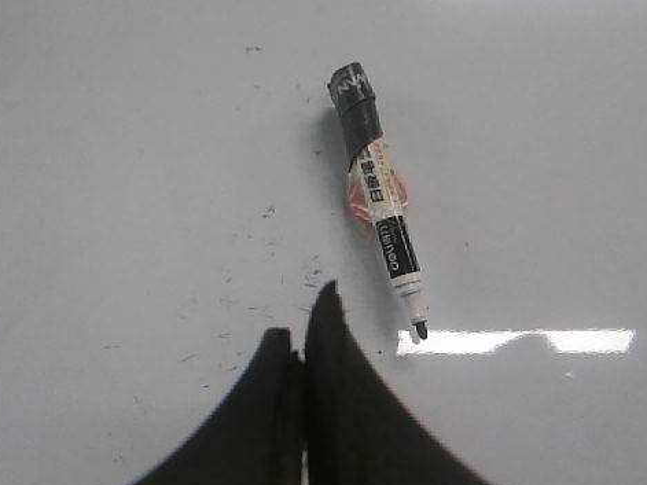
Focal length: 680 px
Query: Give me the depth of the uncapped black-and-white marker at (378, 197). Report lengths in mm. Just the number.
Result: 320
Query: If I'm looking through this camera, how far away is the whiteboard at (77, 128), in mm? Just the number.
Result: 360
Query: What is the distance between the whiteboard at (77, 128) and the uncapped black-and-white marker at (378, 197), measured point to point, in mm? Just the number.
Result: 167
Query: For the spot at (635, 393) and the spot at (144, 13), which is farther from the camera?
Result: spot at (144, 13)
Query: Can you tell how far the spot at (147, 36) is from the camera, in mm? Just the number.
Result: 369
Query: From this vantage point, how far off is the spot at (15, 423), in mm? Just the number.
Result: 331
